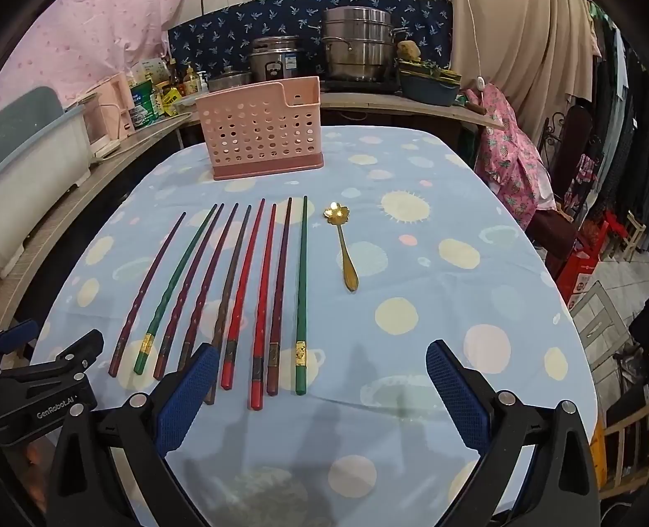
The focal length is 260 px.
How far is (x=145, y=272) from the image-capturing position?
0.25 meters

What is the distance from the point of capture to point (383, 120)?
781mm

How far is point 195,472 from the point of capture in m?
0.12

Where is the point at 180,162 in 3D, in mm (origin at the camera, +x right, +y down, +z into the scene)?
(-324, -233, 486)

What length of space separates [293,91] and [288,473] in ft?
1.53

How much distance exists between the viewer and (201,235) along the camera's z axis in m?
0.29

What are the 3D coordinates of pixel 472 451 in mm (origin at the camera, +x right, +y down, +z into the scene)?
(102, 127, 118)

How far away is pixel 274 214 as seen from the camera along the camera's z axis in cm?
30.4

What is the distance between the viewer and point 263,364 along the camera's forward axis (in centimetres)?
17.8

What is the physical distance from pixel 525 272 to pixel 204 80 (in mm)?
1574

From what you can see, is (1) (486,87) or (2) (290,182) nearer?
(2) (290,182)

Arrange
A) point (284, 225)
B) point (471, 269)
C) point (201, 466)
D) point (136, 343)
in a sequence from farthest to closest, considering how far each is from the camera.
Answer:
point (284, 225)
point (471, 269)
point (136, 343)
point (201, 466)

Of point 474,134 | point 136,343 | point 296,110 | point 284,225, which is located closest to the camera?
point 136,343

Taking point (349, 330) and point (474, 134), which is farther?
point (474, 134)

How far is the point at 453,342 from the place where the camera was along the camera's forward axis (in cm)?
17.9

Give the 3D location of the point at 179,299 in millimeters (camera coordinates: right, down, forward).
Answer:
(-141, 34, 220)

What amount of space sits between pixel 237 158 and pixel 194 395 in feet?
1.22

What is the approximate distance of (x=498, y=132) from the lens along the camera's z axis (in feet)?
2.42

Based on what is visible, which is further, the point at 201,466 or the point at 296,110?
the point at 296,110

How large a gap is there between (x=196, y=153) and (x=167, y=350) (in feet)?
1.63

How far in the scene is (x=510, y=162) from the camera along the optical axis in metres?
0.73

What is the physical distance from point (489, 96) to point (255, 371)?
1270mm

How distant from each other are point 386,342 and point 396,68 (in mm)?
1060
